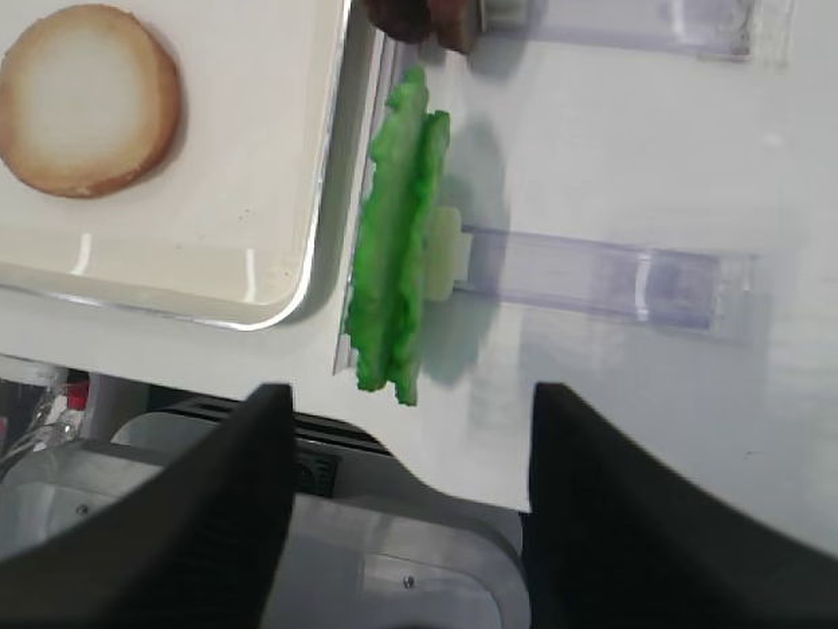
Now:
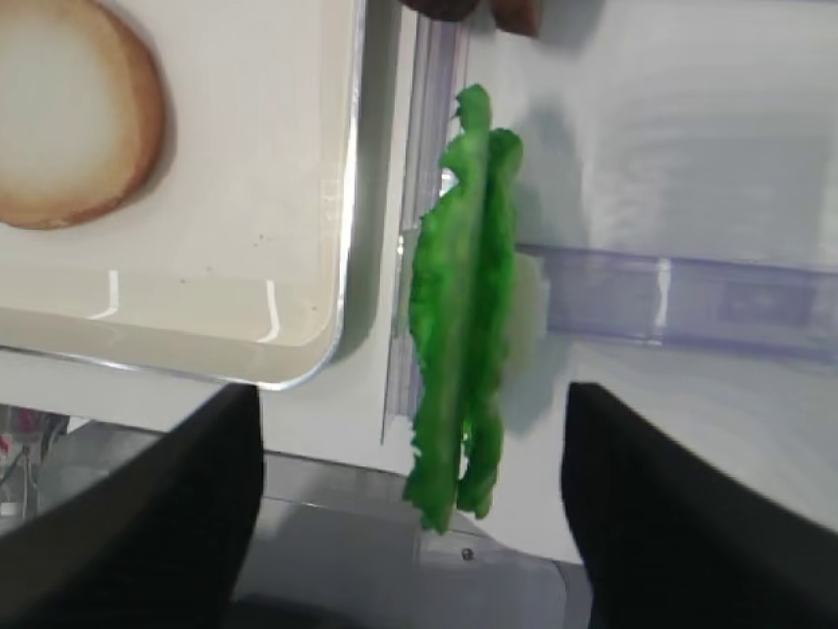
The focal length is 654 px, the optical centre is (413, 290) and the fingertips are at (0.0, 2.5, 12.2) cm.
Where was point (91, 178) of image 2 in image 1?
[115, 153]
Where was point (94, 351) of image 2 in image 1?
[91, 296]
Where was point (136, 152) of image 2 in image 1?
[155, 135]
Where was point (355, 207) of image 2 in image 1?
[324, 186]
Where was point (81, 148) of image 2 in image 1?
[110, 130]
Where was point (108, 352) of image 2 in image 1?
[106, 298]
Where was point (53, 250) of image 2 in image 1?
[72, 219]
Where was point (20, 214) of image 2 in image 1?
[52, 182]
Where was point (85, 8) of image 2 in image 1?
[129, 25]
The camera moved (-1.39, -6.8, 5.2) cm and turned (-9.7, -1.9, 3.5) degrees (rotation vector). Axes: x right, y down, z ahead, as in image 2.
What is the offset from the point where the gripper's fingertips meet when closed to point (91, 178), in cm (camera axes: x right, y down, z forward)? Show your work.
Match in image 1: (115, 153)
Lens distortion: small
Without the rotation = (115, 153) rotated by (9.7, 1.9, -3.5) degrees = (116, 54)
Disparity in y = 54 - 178 = -124 px
Pixels from centre = 54 - 290 = -236 px
Depth = (focal length × move down - pixels from centre × move ahead) / disparity = (654 × (-6.8) - (-236) × 5.2) / (-124) = (-4447.2 - (-1227.2)) / (-124) = -3220 / (-124) = 26.0 cm
Right of the camera = (x - centre x) × depth / focal length = (91 - 413) × 26.0 / 654 = -12.8 cm
Down from the camera = (y - centre y) × depth / focal length = (178 - 290) × 26.0 / 654 = -4.5 cm
From the fingertips = (right, down, depth) - fingertips = (-12.8, -4.5, 26.0) - (0.0, 2.5, 12.2) = (-12.8, -7.0, 13.8) cm
Is that point where the fingertips would close? no
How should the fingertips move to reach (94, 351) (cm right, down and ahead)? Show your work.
Match in image 1: (91, 296)
Lens distortion: small
Without the rotation = (91, 296) rotated by (9.7, 1.9, -3.5) degrees = (112, 204)
Disparity in y = 204 - 351 = -147 px
Pixels from centre = 204 - 290 = -86 px
Depth = (focal length × move down - pixels from centre × move ahead) / disparity = (654 × (-6.8) - (-86) × 5.2) / (-147) = (-4447.2 - (-447.2)) / (-147) = -4000 / (-147) = 27.2 cm
Right of the camera ≈ -13.1 cm
Down from the camera ≈ 2.5 cm
From the fingertips = (right, down, depth) - fingertips = (-13.1, 2.5, 27.2) - (0.0, 2.5, 12.2) = (-13.1, 0.0, 15.0) cm
Is that point where the fingertips would close? no
